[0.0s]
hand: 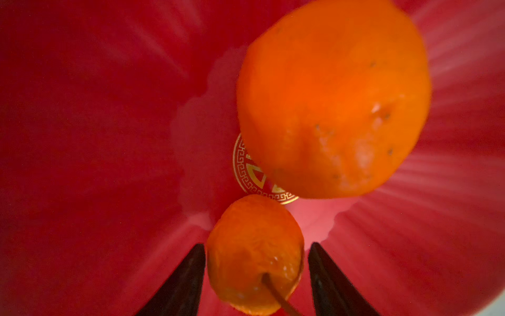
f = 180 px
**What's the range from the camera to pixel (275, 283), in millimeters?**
81 mm.

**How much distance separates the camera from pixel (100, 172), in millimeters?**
83 mm.

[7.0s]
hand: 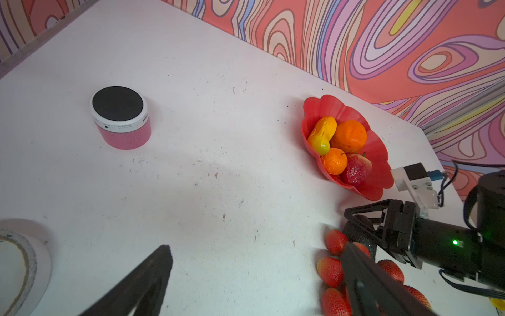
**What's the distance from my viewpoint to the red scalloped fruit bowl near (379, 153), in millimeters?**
444 mm.

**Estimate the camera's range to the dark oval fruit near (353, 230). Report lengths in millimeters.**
307 mm.

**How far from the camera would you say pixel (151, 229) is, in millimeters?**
222 mm.

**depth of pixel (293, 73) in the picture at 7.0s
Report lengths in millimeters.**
541 mm.

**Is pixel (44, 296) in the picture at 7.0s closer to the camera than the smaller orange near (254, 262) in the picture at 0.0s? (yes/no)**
No.

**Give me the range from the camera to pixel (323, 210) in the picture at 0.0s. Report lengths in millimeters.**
131 mm.

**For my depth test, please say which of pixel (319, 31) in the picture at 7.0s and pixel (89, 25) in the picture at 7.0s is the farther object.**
Pixel (319, 31) in the picture at 7.0s.

